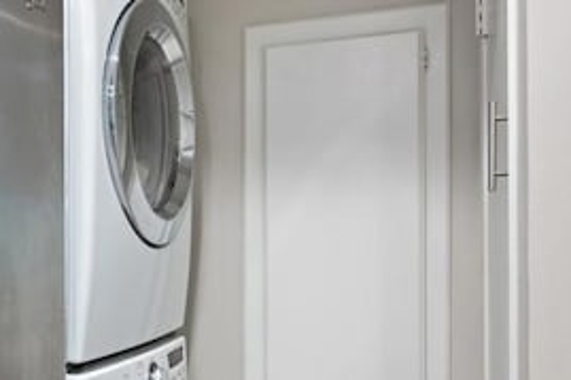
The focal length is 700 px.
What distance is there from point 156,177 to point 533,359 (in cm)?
102

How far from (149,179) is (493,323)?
934 mm

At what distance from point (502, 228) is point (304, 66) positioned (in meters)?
0.92

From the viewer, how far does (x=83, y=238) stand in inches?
52.3

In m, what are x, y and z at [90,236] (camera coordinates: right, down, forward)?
(-0.38, 0.09, 1.34)

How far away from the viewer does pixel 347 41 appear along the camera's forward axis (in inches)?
88.8

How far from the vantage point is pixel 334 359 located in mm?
2169

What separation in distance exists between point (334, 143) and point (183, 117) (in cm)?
50

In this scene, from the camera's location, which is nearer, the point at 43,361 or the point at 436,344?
the point at 43,361

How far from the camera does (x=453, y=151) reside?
218 centimetres

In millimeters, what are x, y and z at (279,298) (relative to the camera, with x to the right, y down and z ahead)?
(-24, 342, 2229)

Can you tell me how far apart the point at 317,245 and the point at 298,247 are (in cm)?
6

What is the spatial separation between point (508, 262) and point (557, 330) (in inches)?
7.3

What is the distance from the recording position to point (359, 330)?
2165mm

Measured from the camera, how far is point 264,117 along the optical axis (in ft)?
7.51

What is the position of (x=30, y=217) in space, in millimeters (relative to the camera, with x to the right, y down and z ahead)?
(-437, 44, 1160)

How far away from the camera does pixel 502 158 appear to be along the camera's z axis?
174 cm

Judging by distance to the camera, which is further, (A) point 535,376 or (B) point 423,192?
(B) point 423,192

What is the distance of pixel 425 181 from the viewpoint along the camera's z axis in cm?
217

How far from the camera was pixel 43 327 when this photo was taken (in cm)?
118
